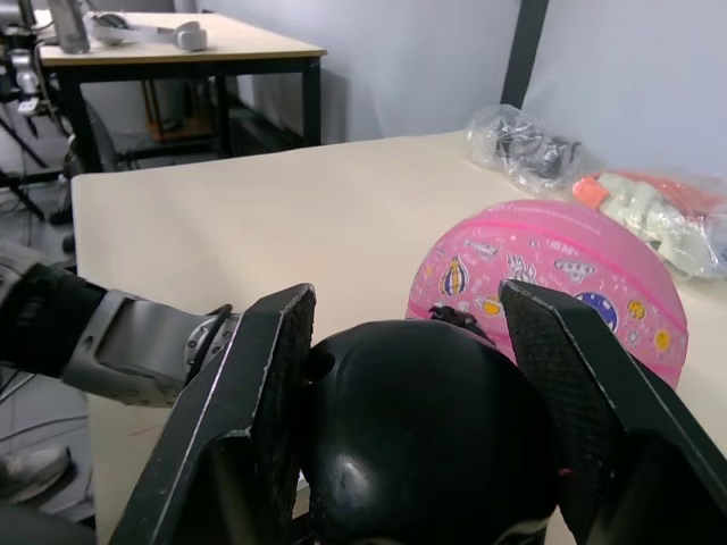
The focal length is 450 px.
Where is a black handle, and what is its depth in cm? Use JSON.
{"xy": [420, 444], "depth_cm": 6.4}
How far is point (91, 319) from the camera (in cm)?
25.8
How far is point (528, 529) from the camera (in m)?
0.064
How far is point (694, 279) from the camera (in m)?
0.499
